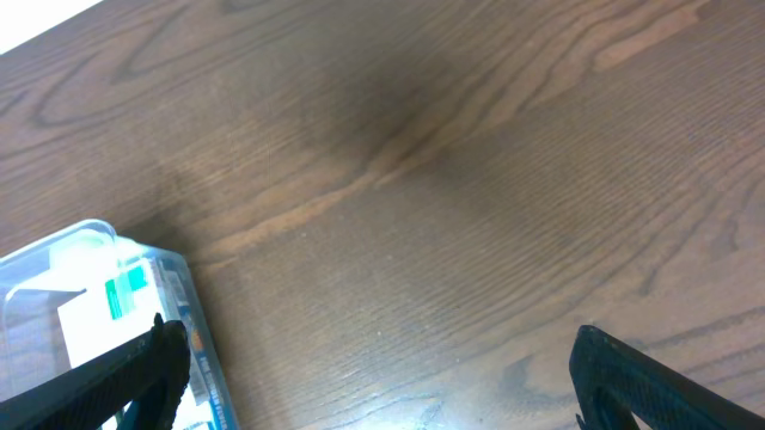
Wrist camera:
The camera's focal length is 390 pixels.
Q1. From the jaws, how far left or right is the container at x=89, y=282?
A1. Around 23.9 cm to the left.

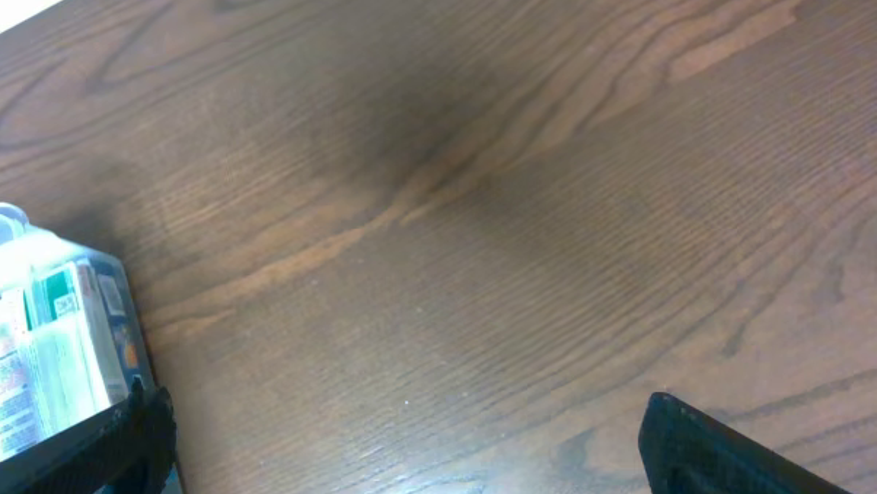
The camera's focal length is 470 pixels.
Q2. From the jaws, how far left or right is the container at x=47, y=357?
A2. Around 23.7 cm to the left.

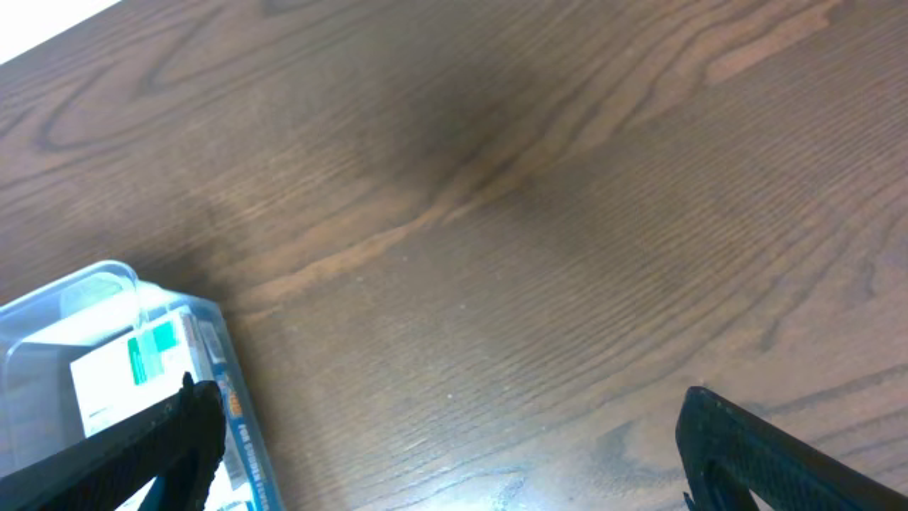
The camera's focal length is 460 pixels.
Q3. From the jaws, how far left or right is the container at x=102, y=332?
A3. Around 24.6 cm to the left.

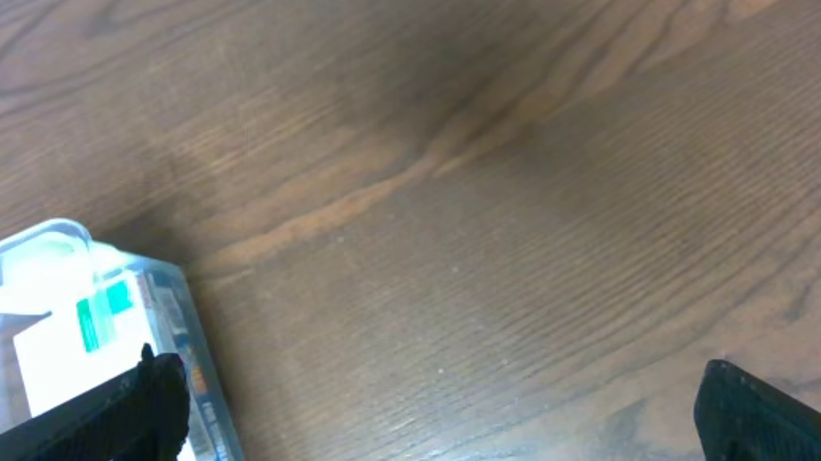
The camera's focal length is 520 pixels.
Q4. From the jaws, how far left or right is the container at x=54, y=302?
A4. Around 24.0 cm to the left.

